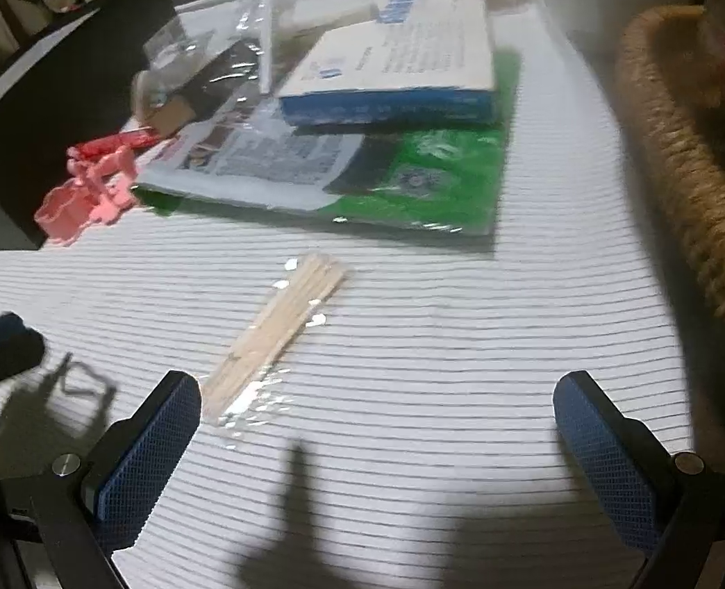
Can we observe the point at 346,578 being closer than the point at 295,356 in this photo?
Yes

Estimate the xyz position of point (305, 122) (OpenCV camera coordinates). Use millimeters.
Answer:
(-36, -105, 246)

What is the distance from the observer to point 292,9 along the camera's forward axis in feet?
0.925

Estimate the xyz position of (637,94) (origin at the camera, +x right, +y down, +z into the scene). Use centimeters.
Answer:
(10.7, -7.4, 12.6)

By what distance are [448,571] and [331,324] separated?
0.115m

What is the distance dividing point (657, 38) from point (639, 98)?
0.289 ft

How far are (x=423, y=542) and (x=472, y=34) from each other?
0.972ft

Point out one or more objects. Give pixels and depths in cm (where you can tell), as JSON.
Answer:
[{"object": "dark block", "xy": [6, 133]}, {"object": "wicker basket", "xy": [707, 230], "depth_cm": 9.7}, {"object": "blue box", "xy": [388, 63], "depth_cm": 23.8}, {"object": "striped worktop", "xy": [423, 376], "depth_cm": 16.9}]

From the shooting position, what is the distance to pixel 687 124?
10.9 cm

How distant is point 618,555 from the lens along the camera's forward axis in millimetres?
111

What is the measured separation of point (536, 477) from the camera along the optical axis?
137mm

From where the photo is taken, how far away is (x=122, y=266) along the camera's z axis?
0.807 ft

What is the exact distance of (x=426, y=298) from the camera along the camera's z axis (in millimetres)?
187

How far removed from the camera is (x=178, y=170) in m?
0.252

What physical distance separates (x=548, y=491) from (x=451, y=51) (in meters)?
0.250

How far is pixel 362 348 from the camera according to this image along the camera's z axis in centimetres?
18.1

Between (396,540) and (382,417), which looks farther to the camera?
(382,417)

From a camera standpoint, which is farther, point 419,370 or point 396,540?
point 419,370
